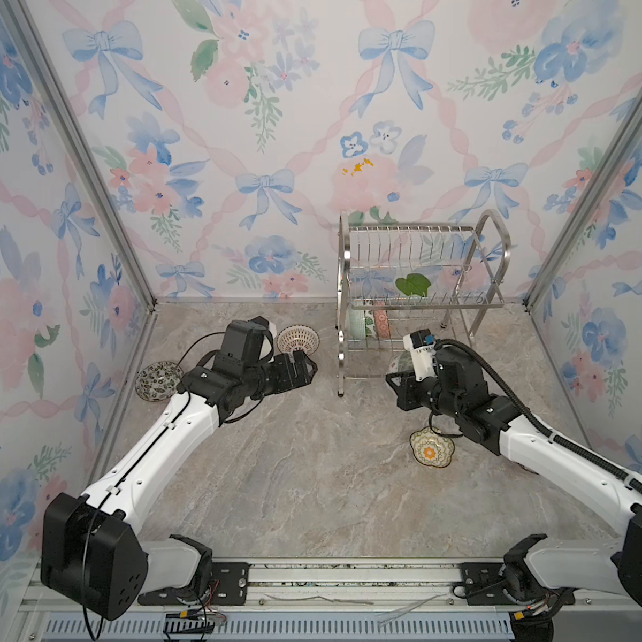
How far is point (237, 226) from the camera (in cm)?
107.2
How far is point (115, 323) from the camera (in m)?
1.08
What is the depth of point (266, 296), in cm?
126.3
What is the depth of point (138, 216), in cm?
104.0
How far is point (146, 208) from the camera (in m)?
1.03
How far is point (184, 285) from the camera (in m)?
1.23
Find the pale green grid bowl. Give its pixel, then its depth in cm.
(355, 316), 101.8 cm
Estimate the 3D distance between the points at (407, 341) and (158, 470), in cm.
48.5
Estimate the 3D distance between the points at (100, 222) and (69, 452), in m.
0.56
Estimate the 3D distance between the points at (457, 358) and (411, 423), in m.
0.38
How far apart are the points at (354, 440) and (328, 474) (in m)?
0.10
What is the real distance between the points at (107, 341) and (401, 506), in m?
0.84
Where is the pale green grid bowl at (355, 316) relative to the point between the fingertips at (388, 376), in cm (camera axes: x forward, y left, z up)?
18.0, 5.3, 13.7
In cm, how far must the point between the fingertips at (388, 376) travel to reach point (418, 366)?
10.6
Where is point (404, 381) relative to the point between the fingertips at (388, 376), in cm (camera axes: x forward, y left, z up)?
-11.0, -1.0, 0.2
